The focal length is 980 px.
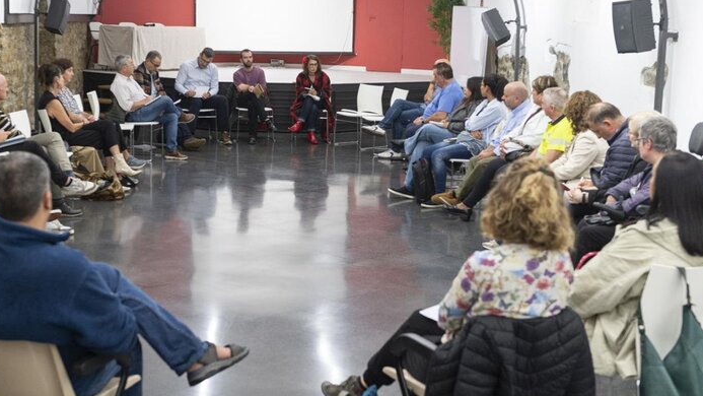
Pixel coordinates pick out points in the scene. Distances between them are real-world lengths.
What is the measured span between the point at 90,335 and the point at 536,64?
9.41m

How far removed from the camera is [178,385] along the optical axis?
448 centimetres

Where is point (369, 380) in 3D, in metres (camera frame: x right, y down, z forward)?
(0.07, 0.69, 3.71)

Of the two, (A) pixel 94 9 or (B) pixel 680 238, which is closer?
(B) pixel 680 238

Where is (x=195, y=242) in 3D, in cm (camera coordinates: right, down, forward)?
(-118, 33, 733)

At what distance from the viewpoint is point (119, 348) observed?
10.1 feet

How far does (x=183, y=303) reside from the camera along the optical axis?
5.77 meters

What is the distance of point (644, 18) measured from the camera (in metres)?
7.94

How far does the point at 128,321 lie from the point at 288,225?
4.94m

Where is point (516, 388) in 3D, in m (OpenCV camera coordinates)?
(0.51, 0.59, 3.03)

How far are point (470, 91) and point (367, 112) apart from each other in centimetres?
290

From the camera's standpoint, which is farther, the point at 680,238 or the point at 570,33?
the point at 570,33

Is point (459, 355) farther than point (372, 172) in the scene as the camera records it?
No

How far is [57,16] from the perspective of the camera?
469 inches

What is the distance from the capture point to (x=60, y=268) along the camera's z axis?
290cm

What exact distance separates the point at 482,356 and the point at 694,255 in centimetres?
110

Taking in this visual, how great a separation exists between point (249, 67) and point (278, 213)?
534cm

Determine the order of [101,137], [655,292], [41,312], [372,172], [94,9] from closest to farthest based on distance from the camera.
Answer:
[41,312]
[655,292]
[101,137]
[372,172]
[94,9]

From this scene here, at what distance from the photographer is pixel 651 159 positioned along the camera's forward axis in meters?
5.44

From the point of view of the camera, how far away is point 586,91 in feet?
22.7

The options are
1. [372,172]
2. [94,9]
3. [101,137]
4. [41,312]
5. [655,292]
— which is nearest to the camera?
[41,312]

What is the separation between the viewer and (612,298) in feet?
11.9

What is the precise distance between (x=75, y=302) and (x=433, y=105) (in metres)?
7.99
